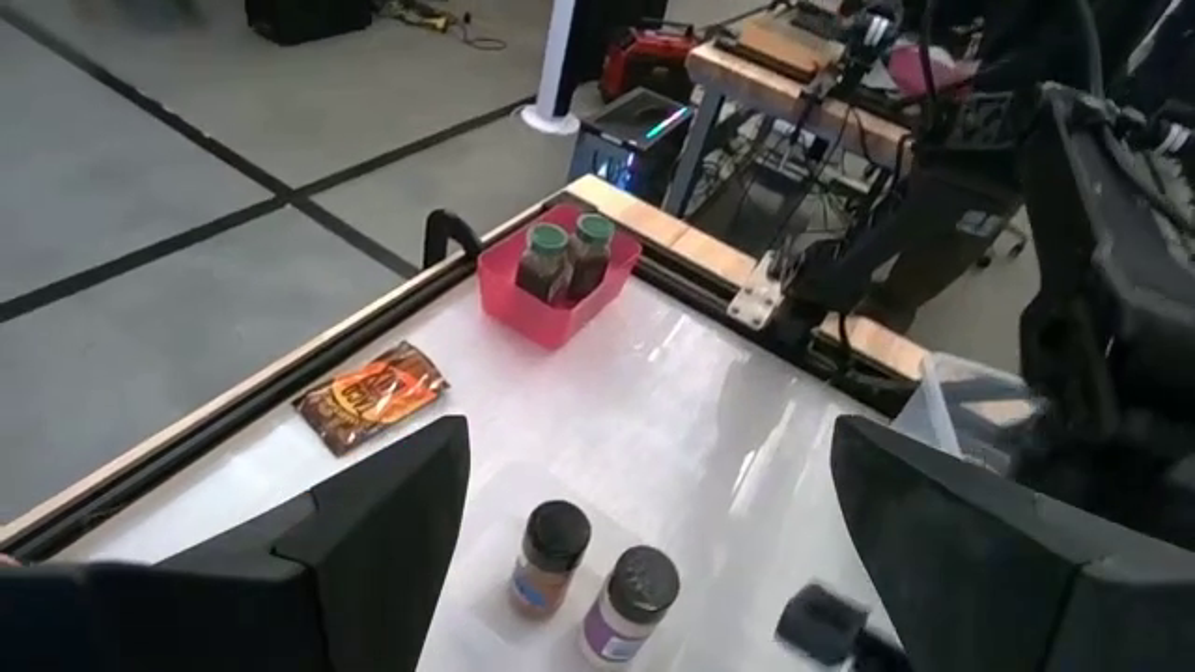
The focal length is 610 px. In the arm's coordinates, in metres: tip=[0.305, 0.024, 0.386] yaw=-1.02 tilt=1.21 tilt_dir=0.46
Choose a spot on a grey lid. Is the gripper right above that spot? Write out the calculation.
Grey lid: pixel (628, 602)
Spot straight below the gripper: below the image
Gap right in the image ≈ 0.072 m
Gap up in the image ≈ 0.110 m
Image right, in the arm's axes = (cos(yaw), sin(yaw)) = (cos(-1.02), sin(-1.02)) = (0.523, -0.852)
Image up, in the arm's axes = (-sin(yaw), cos(yaw)) = (0.852, 0.523)
Move = gap right × image right + gap up × image up = 0.072 × (0.523, -0.852) + 0.110 × (0.852, 0.523) = (0.131, -0.004) m
New position = tip + move = (0.305, 0.024) + (0.131, -0.004) = (0.436, 0.020) m
Length of the move = √(0.131² + (-0.004)²) = 0.131 m
Lined up (within 0.02 m)? 0.131 ≥ 0.02, so no
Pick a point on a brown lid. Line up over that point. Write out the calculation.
Brown lid: pixel (551, 557)
Spot straight below the gripper: below the image
Gap right in the image ≈ 0.022 m
Gap up in the image ≈ 0.137 m
Image right, in the arm's axes = (cos(yaw), sin(yaw)) = (cos(-1.02), sin(-1.02)) = (0.523, -0.852)
Image up, in the arm's axes = (-sin(yaw), cos(yaw)) = (0.852, 0.523)
Move = gap right × image right + gap up × image up = 0.022 × (0.523, -0.852) + 0.137 × (0.852, 0.523) = (0.128, 0.053) m
New position = tip + move = (0.305, 0.024) + (0.128, 0.053) = (0.433, 0.077) m
Length of the move = √(0.128² + 0.053²) = 0.139 m
Already lined up (within 0.02 m)? 0.139 ≥ 0.02, so no
